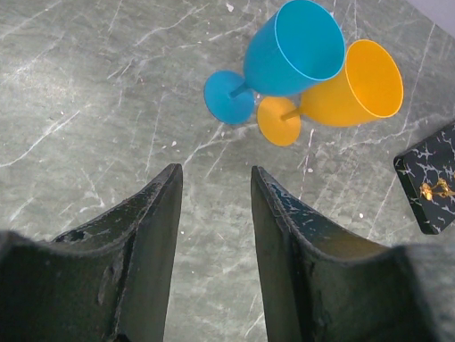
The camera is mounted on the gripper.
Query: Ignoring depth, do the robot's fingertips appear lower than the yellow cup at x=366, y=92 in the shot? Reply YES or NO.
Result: YES
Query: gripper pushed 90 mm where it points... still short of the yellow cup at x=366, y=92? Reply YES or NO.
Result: YES
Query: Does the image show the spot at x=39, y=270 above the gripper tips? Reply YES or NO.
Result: NO
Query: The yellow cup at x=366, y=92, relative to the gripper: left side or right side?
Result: right
